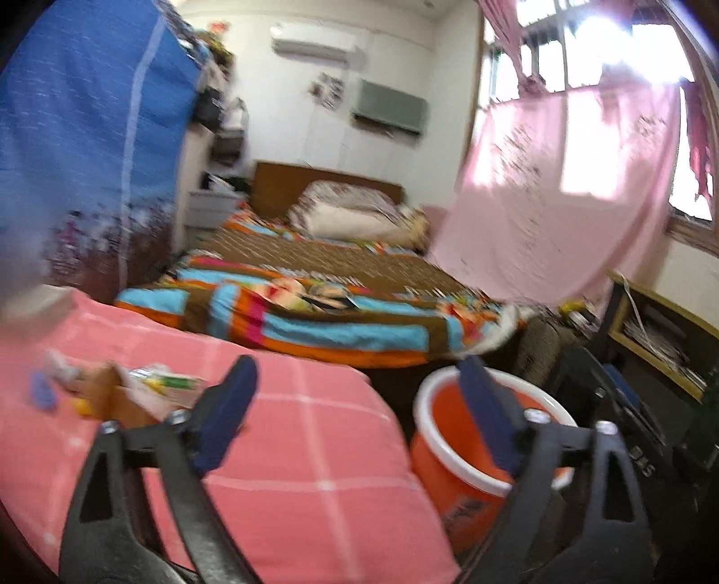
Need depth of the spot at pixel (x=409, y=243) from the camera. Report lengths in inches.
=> 84.1
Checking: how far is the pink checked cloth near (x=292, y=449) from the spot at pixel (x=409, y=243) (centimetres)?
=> 205.6
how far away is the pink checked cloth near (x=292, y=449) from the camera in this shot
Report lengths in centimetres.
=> 19.6
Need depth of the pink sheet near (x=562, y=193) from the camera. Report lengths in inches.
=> 37.1
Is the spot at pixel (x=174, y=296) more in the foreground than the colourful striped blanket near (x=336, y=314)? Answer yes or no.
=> yes
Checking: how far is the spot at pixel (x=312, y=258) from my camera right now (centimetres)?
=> 135.9
